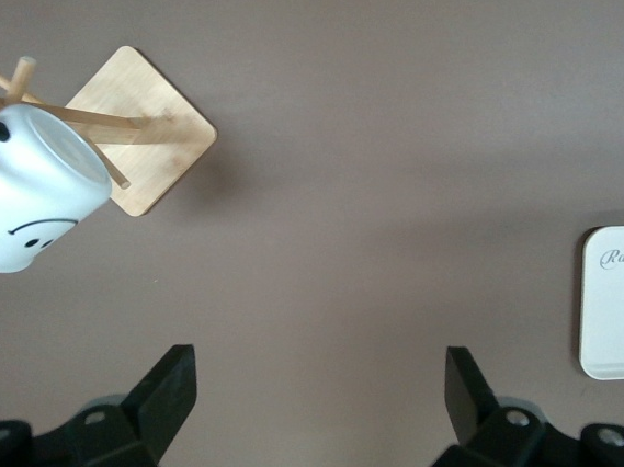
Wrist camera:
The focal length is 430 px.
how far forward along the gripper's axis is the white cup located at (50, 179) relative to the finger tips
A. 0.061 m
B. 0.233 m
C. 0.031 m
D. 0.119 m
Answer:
D.
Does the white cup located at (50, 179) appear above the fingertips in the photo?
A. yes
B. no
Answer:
A.
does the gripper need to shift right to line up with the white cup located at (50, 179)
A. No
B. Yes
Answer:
A.
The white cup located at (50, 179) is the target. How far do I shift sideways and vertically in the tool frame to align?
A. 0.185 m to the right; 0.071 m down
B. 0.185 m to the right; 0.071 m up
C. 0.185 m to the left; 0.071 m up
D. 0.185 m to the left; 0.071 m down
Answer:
C.
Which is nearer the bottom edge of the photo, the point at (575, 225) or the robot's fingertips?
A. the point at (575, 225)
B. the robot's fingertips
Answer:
B.
